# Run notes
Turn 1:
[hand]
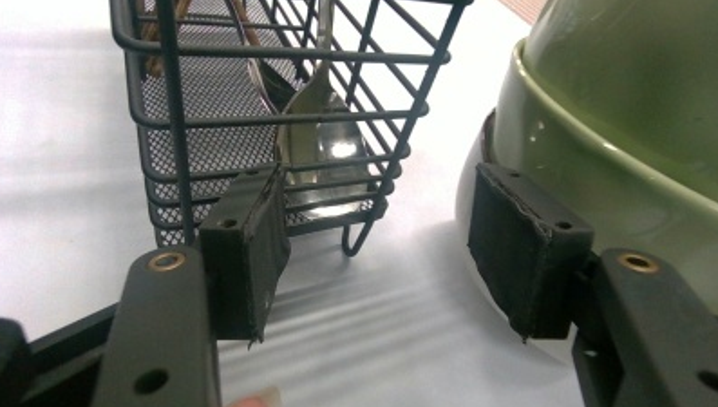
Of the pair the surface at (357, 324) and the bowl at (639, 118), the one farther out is the surface at (357, 324).
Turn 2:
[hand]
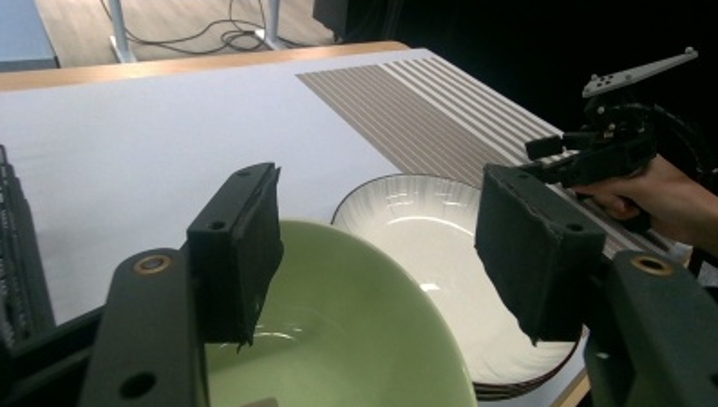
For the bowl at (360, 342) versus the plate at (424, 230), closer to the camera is the bowl.
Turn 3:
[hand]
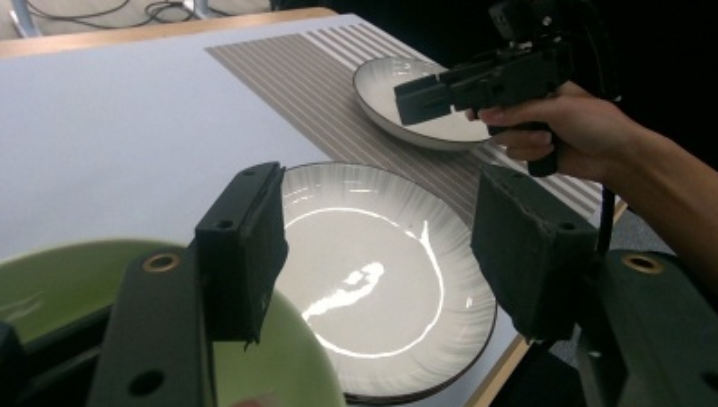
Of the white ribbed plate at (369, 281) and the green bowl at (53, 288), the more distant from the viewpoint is the white ribbed plate.
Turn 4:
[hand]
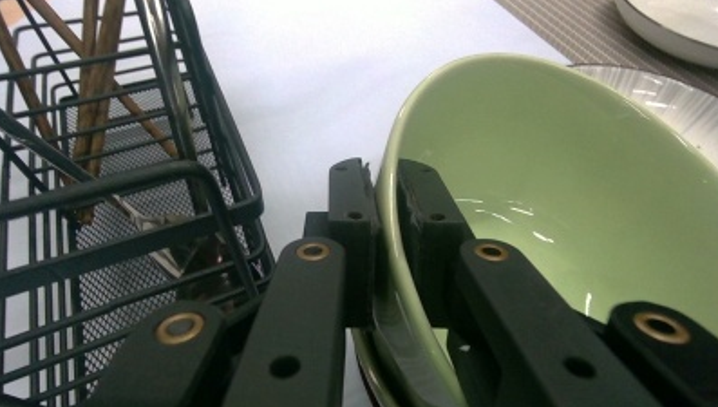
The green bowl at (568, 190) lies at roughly nineteen centimetres from the camera.
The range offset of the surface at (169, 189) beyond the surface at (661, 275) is seven centimetres.
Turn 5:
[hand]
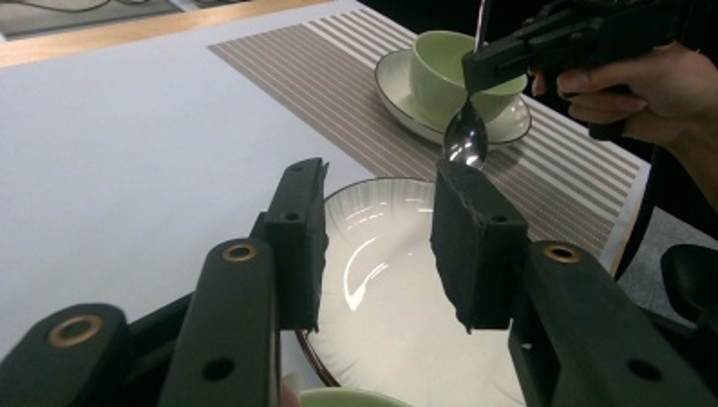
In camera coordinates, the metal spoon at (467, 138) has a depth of twenty-seven centimetres.
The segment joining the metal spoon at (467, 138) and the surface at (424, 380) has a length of sixteen centimetres.
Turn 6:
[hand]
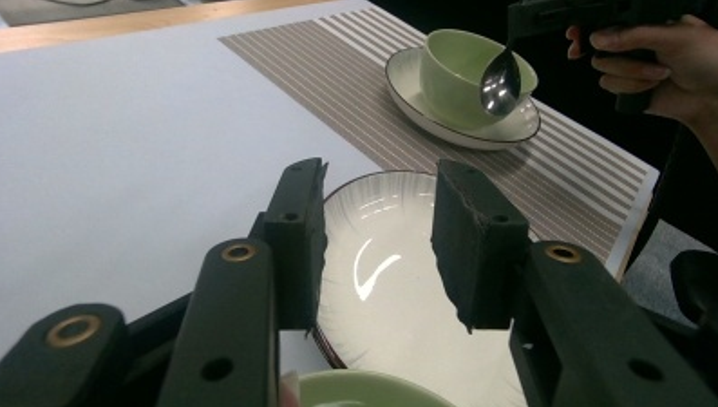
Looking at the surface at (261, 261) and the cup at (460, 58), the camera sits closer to the surface at (261, 261).
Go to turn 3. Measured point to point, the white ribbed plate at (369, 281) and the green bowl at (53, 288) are nineteen centimetres apart.
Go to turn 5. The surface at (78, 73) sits thirty-six centimetres from the camera.
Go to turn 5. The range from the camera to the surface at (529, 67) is twenty-six centimetres.
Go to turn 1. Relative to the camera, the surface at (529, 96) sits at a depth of eleven centimetres.
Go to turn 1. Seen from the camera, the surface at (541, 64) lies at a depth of eleven centimetres.
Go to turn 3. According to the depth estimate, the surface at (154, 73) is forty-two centimetres from the camera.
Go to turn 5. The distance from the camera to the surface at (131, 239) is twenty-six centimetres.
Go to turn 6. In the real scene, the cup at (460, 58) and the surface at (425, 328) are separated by thirty-two centimetres, point to point.
